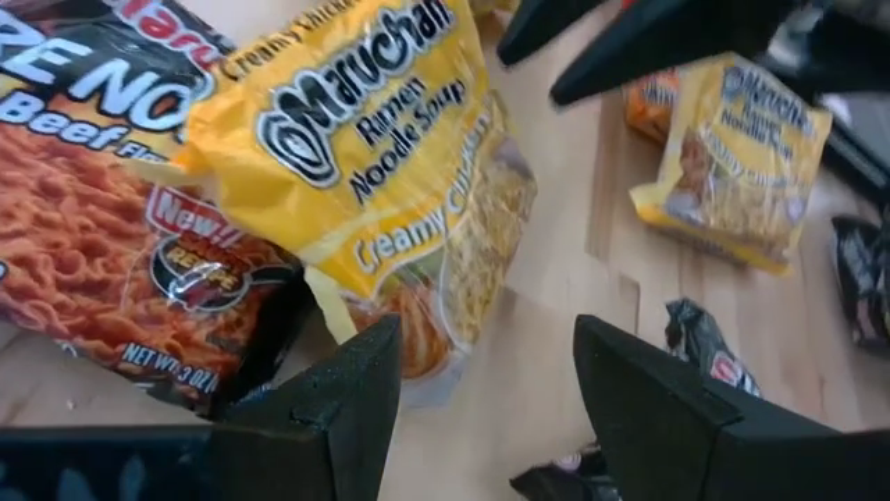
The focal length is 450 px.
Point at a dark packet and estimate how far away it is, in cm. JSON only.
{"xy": [573, 479], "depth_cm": 15.8}
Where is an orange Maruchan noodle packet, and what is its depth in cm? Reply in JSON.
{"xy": [136, 277], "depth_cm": 11.4}
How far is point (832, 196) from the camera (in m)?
0.450
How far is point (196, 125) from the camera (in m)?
0.101
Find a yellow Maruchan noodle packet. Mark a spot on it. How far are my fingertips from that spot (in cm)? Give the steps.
Where the fingertips would meet: pixel (490, 334), depth: about 11.0 cm
Yellow Maruchan noodle packet: pixel (727, 196), depth: about 27.1 cm
Forward = object depth - fingertip depth = 27.1 - 11.0 = 16.1 cm
Right of the fingertips: about 15.9 cm
Down from the fingertips: about -5.4 cm
Total distance = sqrt(forward^2 + right^2 + down^2) = sqrt(16.1^2 + 15.9^2 + (-5.4)^2) = 23.3 cm
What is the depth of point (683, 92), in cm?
26.2
